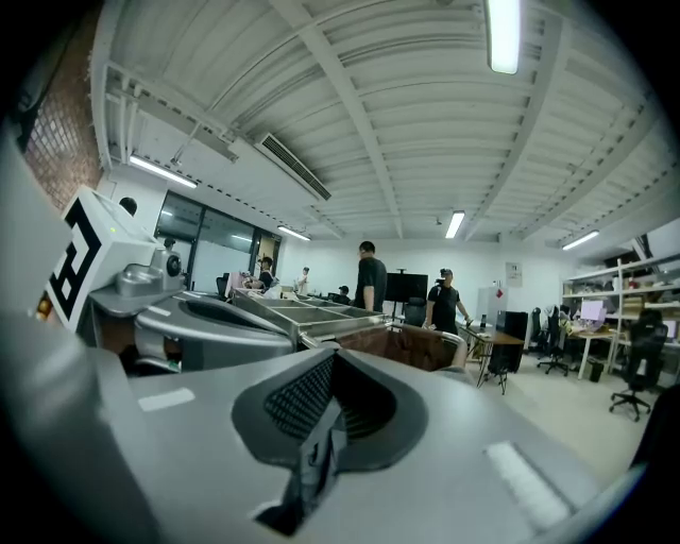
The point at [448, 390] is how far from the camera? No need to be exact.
~6 centimetres
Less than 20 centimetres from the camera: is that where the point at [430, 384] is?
yep
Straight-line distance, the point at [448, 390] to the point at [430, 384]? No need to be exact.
~1 centimetre
